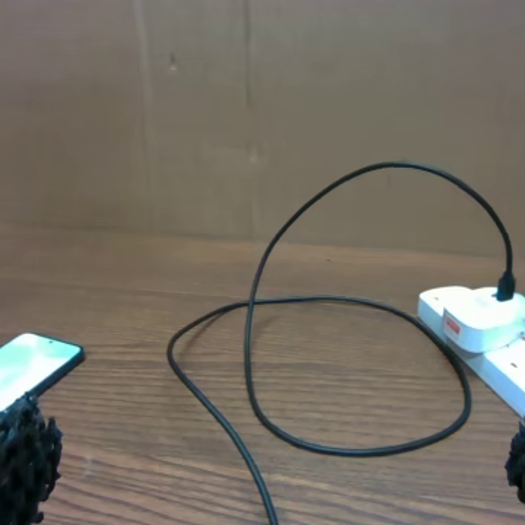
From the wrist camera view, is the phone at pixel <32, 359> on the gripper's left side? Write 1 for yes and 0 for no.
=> 1
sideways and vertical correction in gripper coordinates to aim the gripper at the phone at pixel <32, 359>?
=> 0.226 metres left, 0.172 metres down
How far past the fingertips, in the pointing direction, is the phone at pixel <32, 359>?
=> 0.256 metres
